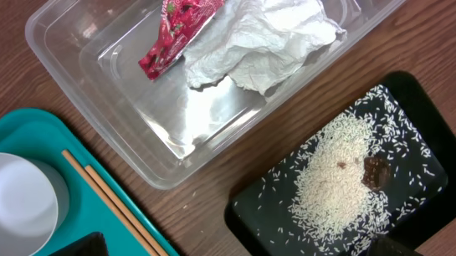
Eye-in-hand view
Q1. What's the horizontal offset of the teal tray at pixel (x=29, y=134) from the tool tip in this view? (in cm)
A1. Left 25.0 cm

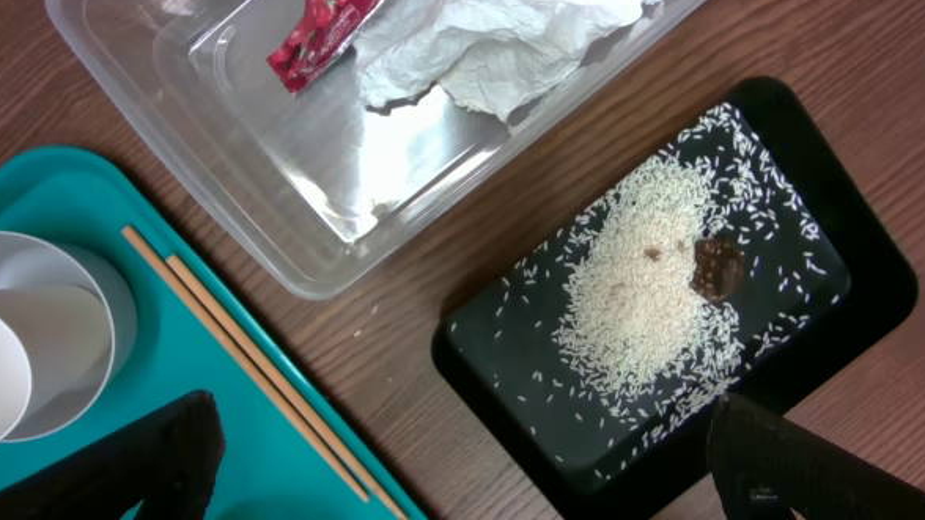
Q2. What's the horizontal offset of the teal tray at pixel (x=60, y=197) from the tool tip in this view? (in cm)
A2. Left 25.5 cm

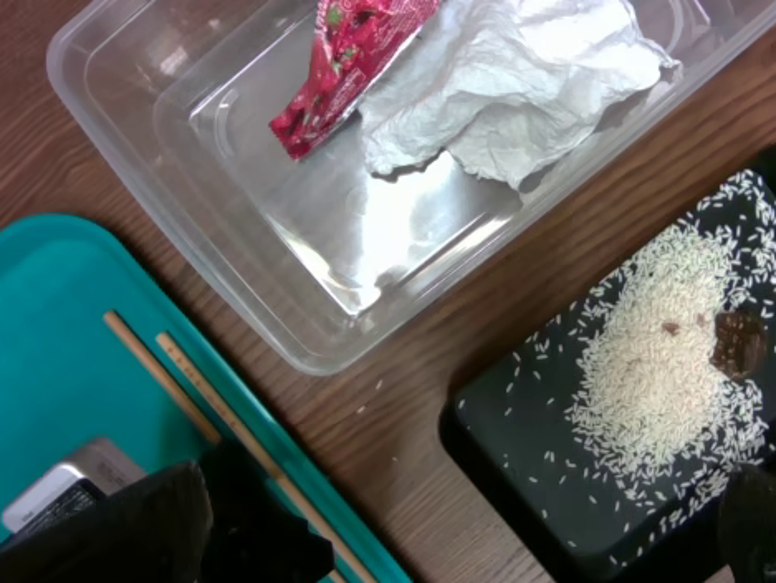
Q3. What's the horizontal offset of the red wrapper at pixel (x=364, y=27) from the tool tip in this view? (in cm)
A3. Left 5.3 cm

